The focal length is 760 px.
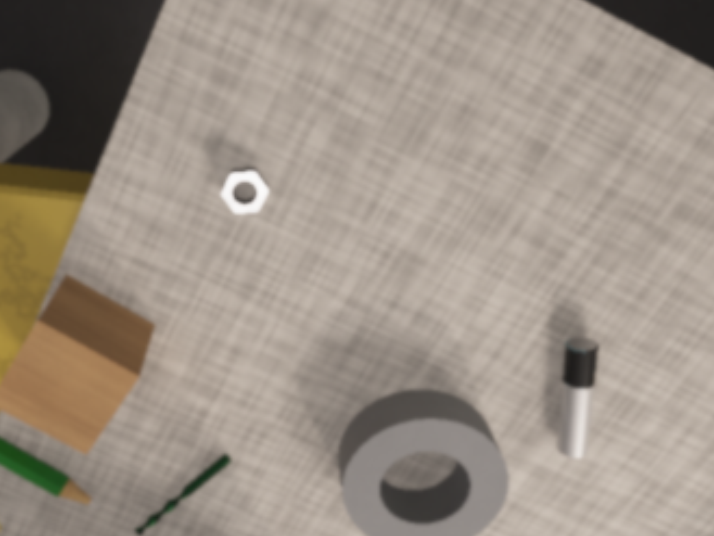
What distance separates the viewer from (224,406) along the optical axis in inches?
10.96

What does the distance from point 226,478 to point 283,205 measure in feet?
0.37

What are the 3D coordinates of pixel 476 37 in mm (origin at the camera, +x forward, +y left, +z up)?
(237, -34, 69)

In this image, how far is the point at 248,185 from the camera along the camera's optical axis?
9.72 inches

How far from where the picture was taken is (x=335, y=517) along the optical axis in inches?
11.93

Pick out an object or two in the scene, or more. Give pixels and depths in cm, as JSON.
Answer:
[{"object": "nut", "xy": [239, 202], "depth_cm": 24.4}, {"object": "battery", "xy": [578, 396], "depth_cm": 27.9}, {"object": "cube", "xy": [74, 365], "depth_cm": 22.6}]

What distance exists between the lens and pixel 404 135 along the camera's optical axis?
0.808ft

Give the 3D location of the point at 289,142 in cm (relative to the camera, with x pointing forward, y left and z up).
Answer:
(24.3, 2.2, 4.0)

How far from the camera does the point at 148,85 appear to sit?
0.23 m

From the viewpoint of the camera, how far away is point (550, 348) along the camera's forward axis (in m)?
0.28

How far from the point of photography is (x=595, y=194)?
0.26m

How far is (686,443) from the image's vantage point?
304mm
